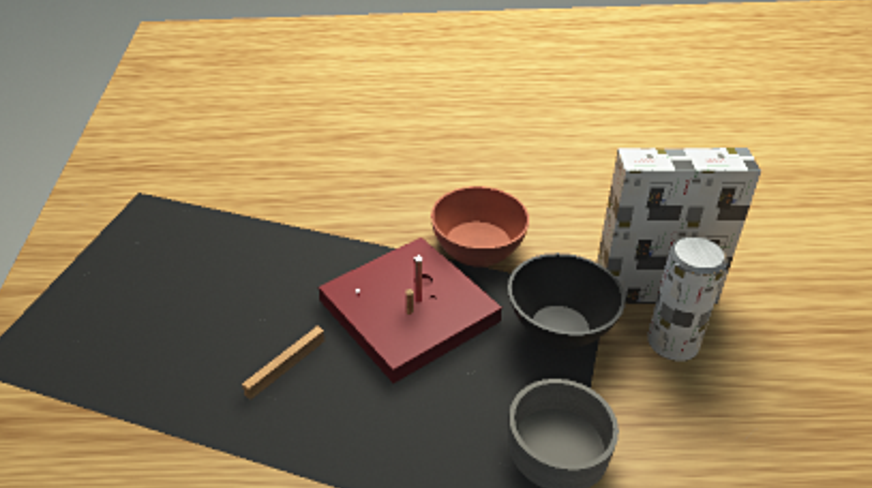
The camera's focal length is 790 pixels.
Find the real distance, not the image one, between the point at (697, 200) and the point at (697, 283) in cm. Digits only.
9
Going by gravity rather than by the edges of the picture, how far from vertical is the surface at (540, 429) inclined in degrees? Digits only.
90
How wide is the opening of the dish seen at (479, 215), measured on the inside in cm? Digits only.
11
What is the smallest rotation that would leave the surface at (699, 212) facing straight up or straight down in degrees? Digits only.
90
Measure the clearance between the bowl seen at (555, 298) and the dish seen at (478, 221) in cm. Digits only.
4
